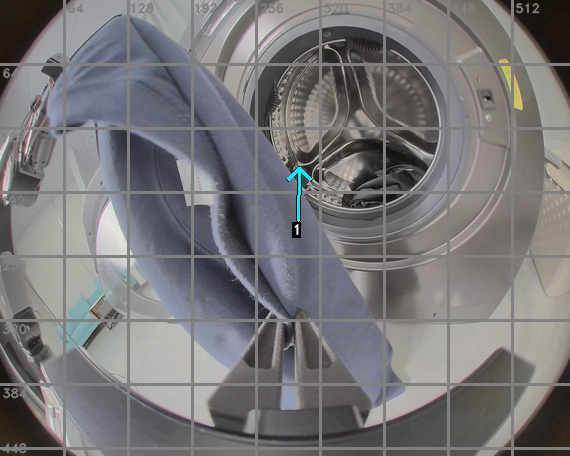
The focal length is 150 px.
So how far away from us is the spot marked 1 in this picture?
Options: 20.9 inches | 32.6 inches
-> 20.9 inches
